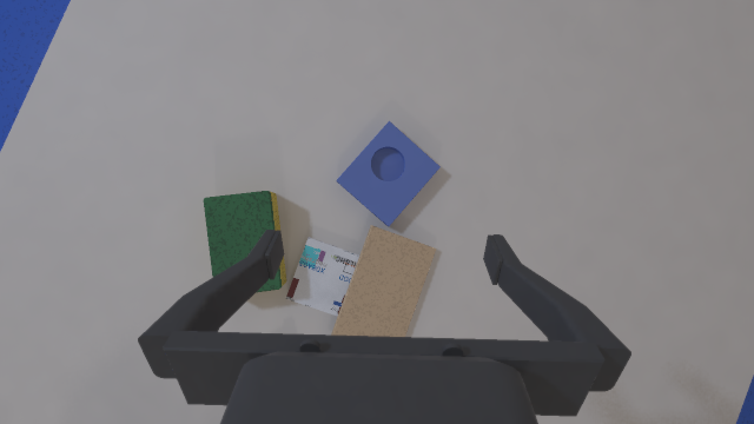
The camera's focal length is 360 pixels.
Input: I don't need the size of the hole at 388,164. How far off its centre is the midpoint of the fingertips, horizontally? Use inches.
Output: 3
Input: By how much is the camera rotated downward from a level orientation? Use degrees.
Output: 85
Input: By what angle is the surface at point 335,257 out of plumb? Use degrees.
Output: 90
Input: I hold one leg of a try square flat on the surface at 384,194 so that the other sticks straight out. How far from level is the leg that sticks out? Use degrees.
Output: 90
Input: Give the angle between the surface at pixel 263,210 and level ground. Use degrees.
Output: 0
